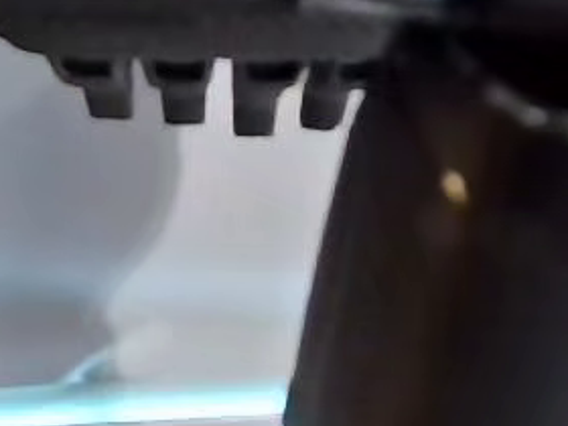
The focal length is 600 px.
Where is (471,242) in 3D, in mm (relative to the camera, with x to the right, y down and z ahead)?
(15, 2, 51)

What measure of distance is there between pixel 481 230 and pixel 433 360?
0.01 meters

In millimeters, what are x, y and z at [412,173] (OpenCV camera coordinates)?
(11, -3, 55)

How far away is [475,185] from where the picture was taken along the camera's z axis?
5.0 cm

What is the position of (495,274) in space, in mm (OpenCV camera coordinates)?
(16, 5, 50)

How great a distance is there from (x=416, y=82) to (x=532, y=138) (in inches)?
0.50

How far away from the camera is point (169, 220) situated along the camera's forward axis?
32.54 inches

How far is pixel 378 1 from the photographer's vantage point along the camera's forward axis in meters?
0.06

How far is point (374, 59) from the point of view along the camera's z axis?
2.59 inches

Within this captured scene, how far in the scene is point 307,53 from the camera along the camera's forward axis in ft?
0.23

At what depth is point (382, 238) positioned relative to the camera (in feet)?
0.19

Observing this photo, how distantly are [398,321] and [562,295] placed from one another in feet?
0.05

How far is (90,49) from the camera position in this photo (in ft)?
0.23

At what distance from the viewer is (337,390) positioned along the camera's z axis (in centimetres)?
6.6

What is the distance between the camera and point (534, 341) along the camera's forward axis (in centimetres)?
5.0
